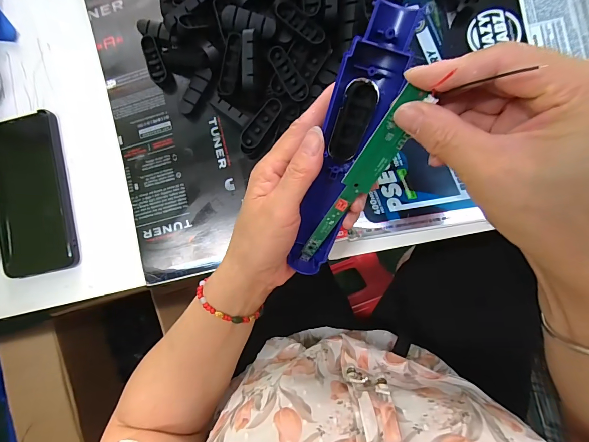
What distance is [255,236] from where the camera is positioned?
212 mm

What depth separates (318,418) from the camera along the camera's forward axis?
20.2 cm

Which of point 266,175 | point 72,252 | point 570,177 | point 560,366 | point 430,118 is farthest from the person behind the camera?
point 72,252

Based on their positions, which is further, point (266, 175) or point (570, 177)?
point (266, 175)

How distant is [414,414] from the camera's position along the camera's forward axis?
20.5 centimetres

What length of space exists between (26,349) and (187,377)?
30.05 inches

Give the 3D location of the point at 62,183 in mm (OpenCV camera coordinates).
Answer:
(-227, -36, 305)

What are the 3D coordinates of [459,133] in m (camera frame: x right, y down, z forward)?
(0.082, -0.043, 0.173)

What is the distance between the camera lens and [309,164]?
20.9 centimetres

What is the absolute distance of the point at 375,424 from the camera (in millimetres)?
200

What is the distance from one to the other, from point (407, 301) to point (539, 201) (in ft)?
1.151

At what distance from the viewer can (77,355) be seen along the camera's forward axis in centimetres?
79.8

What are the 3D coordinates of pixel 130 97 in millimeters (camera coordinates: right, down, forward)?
(-165, -122, 320)

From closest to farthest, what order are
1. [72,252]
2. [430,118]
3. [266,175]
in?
[430,118] < [266,175] < [72,252]

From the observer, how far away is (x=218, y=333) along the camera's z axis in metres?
0.261

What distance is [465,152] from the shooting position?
17.2 centimetres

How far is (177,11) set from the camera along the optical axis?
11.41 inches

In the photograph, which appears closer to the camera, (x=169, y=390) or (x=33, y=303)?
(x=169, y=390)

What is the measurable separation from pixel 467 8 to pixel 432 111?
0.194 meters

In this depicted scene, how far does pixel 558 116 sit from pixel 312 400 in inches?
8.05

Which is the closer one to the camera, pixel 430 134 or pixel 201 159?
pixel 430 134

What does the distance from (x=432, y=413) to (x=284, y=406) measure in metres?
0.093

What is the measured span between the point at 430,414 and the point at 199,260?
21.3 centimetres
